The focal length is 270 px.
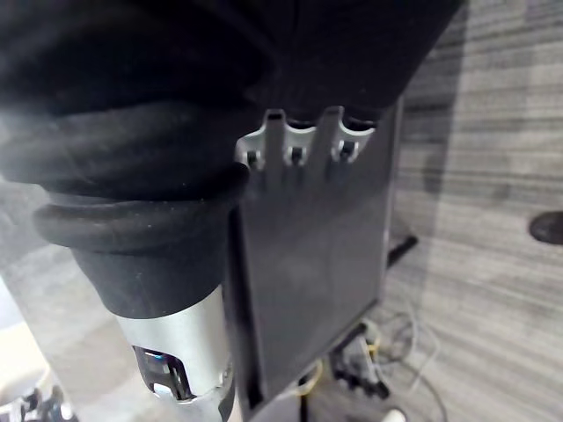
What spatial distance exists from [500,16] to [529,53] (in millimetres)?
84

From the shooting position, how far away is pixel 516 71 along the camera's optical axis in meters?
0.470

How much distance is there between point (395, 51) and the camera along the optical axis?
0.223 feet

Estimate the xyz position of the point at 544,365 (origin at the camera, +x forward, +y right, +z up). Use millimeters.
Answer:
(582, 601, -318)

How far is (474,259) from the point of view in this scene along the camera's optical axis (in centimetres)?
62.6

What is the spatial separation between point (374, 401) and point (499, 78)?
1.101 metres

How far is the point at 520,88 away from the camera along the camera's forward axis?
475 mm

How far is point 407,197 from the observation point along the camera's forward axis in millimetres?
698

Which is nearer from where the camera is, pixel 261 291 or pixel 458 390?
pixel 261 291

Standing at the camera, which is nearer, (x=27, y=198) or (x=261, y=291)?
(x=27, y=198)

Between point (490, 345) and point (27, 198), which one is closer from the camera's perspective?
point (27, 198)

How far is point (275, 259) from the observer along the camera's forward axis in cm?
33.5

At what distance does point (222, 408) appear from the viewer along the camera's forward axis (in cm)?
7.7

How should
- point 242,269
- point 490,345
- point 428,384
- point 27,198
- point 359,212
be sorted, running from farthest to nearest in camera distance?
point 428,384, point 490,345, point 359,212, point 242,269, point 27,198

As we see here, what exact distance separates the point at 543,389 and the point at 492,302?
227mm

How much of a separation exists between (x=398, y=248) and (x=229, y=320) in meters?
0.543

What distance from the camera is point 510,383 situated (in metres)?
0.650

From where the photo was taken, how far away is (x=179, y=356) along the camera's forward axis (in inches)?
2.54

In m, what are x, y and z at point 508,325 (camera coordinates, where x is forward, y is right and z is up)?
(0.616, 0.541, -0.238)

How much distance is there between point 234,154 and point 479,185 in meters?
0.682

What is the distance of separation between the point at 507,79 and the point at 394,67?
0.610 meters

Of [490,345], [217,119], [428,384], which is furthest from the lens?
[428,384]

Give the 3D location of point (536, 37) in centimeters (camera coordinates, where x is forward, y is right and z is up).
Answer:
(43.7, 44.4, 31.7)
